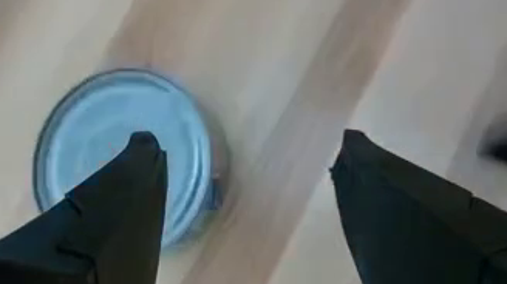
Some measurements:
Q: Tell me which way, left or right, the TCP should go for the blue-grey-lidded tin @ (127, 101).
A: Left
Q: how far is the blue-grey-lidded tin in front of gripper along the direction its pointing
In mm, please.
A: 129mm
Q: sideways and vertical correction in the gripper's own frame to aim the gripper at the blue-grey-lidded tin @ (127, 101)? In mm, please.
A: Left: 47mm, down: 41mm
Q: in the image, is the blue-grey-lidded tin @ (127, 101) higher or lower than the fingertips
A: Higher
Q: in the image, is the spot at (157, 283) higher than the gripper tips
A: No
